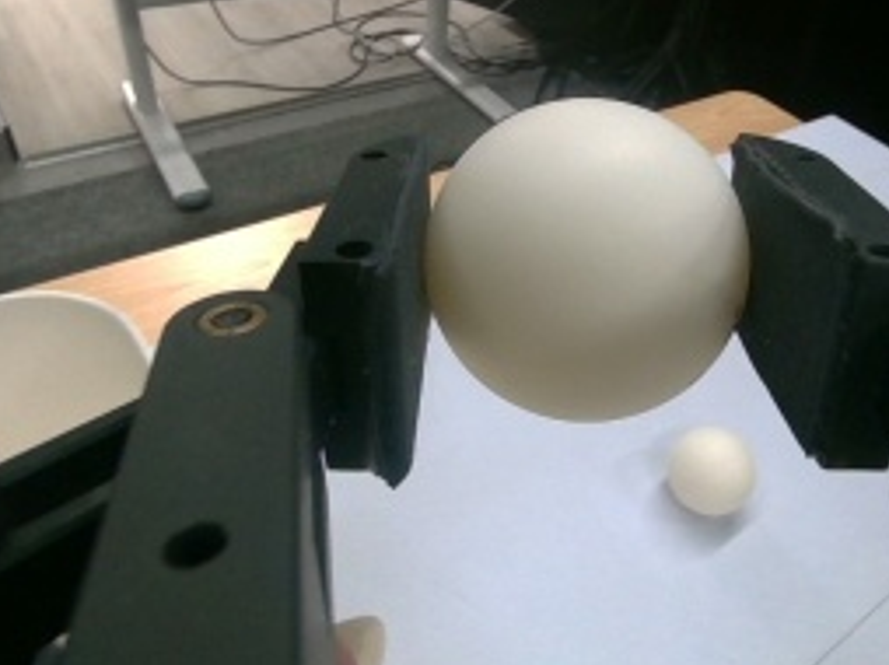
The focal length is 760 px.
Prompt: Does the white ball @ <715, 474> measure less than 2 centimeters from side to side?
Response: no

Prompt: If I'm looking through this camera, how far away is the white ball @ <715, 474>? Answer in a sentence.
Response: Relative to the camera, the white ball @ <715, 474> sits at a depth of 33.7 centimeters.

